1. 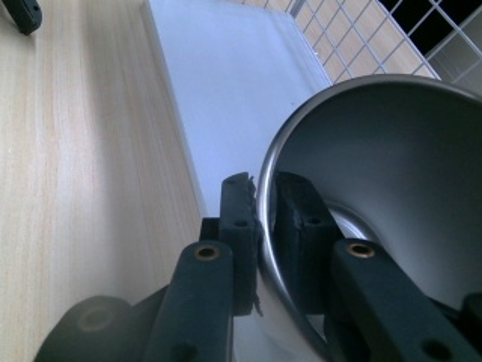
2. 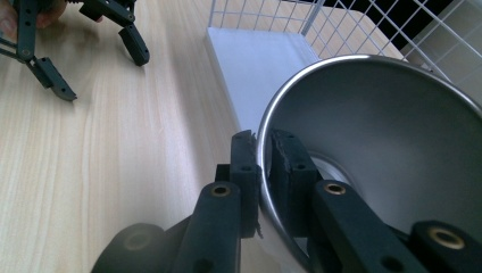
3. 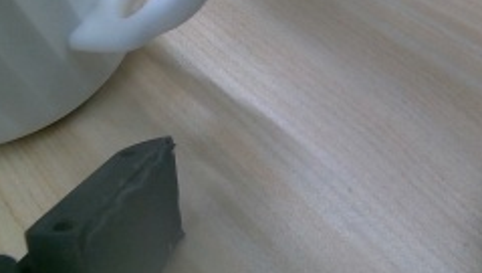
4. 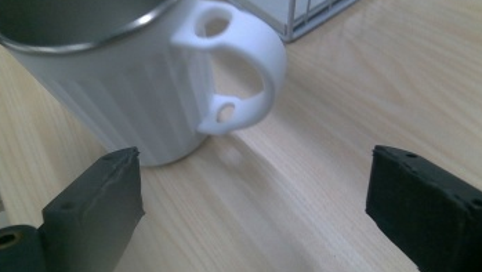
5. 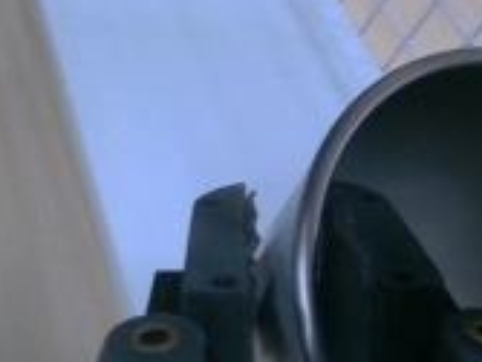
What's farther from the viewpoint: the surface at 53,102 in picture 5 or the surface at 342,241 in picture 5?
the surface at 53,102 in picture 5
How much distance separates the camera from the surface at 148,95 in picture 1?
~9.1 inches
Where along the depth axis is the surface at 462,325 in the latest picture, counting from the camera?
~2.9 inches
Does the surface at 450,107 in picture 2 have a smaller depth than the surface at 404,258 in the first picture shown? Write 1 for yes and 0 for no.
1
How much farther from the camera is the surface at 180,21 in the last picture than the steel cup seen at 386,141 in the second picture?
4.2 inches
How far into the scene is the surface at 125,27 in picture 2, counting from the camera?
~9.9 inches
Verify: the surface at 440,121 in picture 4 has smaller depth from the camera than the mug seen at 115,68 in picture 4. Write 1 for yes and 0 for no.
0
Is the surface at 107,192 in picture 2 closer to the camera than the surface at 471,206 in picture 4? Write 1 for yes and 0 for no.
0
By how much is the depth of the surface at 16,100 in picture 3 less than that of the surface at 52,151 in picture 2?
3.7 inches
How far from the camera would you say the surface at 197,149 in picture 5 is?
~9.0 inches
